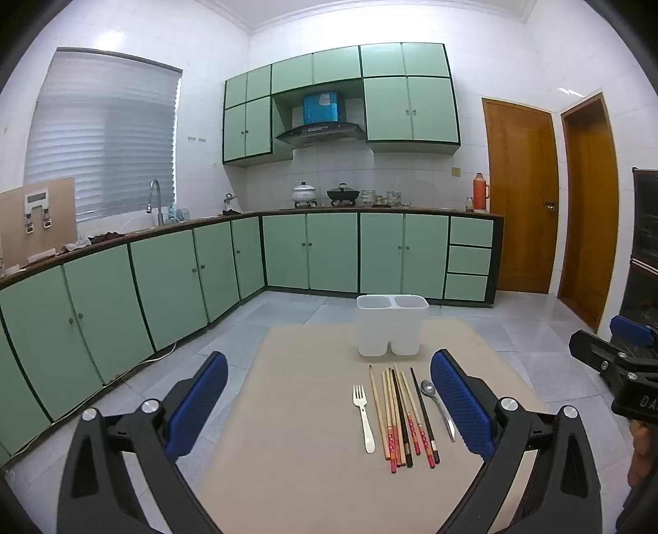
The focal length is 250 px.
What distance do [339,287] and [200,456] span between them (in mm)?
1769

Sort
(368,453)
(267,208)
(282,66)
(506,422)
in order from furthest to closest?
(267,208), (282,66), (368,453), (506,422)

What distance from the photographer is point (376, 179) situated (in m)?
2.360

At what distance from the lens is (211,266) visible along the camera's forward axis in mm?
1707

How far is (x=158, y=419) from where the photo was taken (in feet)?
0.195

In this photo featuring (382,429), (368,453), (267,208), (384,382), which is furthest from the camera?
(267,208)

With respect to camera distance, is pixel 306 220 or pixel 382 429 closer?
pixel 382 429

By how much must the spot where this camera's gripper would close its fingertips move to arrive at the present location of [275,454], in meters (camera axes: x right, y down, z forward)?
(-0.077, 0.221, 0.167)

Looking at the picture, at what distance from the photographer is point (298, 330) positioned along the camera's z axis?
67.2cm

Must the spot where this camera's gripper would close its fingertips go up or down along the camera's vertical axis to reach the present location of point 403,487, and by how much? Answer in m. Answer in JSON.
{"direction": "down", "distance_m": 0.235}

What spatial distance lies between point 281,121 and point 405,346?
8.363ft

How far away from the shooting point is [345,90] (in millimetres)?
1949

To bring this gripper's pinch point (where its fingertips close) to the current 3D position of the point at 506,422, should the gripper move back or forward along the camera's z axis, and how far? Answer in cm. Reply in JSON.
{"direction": "back", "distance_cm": 7.5}

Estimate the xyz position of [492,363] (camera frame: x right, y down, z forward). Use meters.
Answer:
(0.369, 0.189, 0.462)

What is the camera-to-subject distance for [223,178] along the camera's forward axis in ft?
7.924

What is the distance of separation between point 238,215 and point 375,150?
1.409 meters

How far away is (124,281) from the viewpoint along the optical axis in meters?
1.045

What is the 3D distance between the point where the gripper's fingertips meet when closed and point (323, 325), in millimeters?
567

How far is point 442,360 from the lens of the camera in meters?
0.097

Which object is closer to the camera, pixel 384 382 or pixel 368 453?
pixel 368 453

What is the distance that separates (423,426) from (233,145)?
2.780 metres

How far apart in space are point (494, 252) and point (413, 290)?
774mm

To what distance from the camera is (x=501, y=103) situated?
65.01 inches

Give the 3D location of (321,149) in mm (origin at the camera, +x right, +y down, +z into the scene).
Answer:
(-76, -1385, 2435)

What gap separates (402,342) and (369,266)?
1.602 meters

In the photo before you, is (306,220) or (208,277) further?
(306,220)

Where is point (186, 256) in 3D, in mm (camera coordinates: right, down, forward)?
(-932, -156, 1462)
